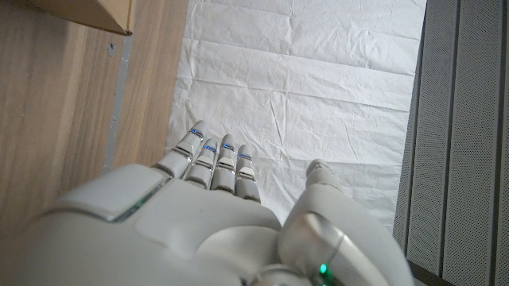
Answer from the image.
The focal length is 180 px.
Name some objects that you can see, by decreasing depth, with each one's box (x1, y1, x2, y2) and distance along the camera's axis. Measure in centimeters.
gray perforated metal panel: [393, 21, 425, 253], 130.3 cm
gray perforated metal panel: [407, 0, 458, 275], 117.8 cm
white cloth: [166, 0, 425, 231], 58.0 cm

